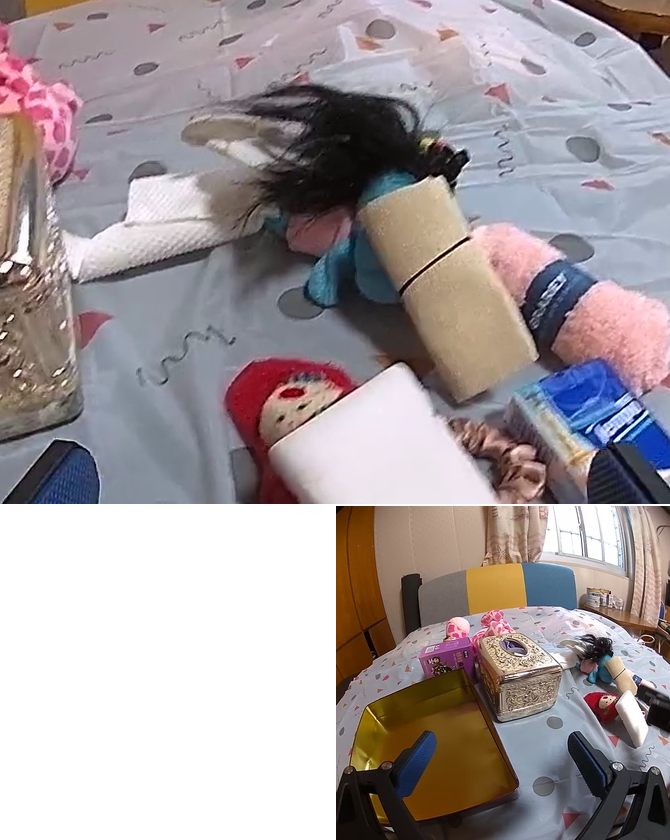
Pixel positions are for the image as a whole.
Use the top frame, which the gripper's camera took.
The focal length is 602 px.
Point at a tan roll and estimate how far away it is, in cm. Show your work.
Pixel: (450, 303)
Edges: (395, 190), (500, 382)
Apparent size = sqrt((500 - 395)**2 + (382 - 190)**2) = 219 px
Real size ~ 10.3 cm
Distance from the camera = focal length * real size / apparent size = 602 * 10.3 / 219 = 28.3 cm
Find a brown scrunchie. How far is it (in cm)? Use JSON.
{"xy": [509, 460], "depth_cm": 23.9}
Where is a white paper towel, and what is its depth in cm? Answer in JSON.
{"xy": [152, 230], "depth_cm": 34.8}
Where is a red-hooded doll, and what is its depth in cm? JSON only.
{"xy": [283, 406], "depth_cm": 23.7}
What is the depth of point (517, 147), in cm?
46.8
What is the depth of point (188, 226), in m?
0.35
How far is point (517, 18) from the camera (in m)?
0.70
